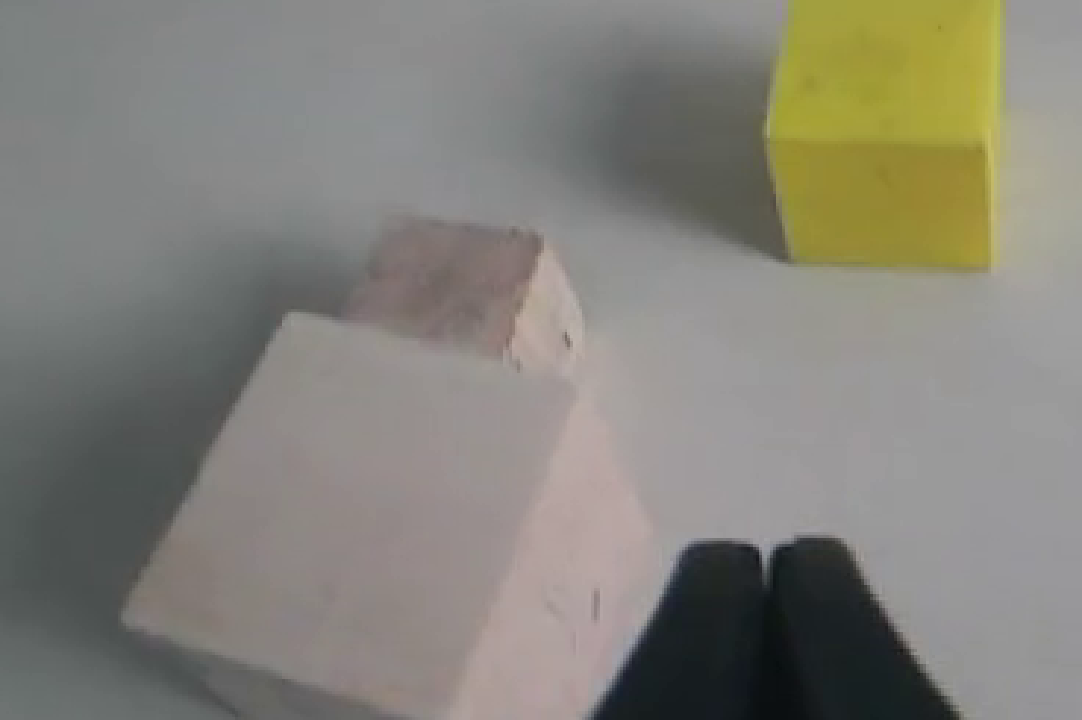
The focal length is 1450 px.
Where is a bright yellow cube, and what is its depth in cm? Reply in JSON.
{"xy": [892, 119], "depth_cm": 38.7}
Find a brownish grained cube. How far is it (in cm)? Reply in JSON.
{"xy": [466, 295], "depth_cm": 38.9}
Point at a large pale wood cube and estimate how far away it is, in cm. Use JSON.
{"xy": [377, 533], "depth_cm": 31.8}
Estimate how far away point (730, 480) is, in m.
0.402
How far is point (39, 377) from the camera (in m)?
0.458
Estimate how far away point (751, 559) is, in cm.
11.2
